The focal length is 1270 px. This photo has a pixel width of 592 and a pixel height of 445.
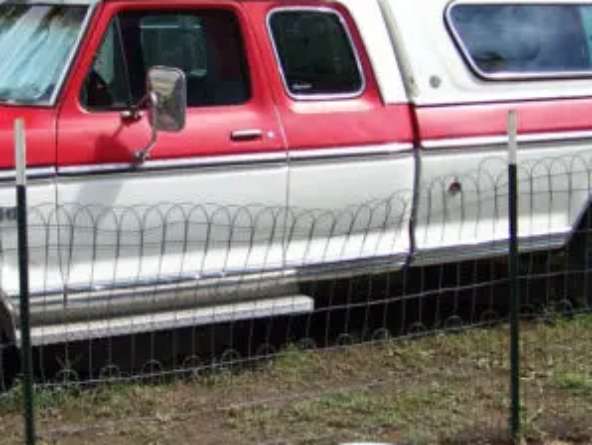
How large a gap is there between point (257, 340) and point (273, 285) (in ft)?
2.32

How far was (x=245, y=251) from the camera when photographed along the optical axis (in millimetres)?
6430

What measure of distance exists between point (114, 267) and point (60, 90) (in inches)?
34.9

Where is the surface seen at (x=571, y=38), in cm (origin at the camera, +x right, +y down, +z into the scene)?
(165, -111, 770)

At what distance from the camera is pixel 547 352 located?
705 cm

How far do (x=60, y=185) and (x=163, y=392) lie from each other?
3.78 feet

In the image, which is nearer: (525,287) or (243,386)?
(243,386)

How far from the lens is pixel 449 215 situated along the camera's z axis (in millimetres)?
7071

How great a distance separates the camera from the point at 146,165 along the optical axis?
6094 millimetres

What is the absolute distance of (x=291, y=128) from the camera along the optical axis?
650cm

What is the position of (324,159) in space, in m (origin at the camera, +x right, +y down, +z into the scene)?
(0.15, -0.32, 6.57)

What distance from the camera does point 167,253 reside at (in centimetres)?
620

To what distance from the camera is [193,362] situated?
6.71 metres

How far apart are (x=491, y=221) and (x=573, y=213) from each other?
1.93 ft

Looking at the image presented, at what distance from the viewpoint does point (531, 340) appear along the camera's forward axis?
7269mm

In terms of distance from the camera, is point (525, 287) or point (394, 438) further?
point (525, 287)

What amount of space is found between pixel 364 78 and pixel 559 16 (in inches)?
61.5

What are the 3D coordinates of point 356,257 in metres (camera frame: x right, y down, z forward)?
(0.32, 0.18, 6.77)

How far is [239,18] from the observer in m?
6.55

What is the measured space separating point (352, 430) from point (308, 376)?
2.73 feet

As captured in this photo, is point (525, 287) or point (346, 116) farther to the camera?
point (525, 287)
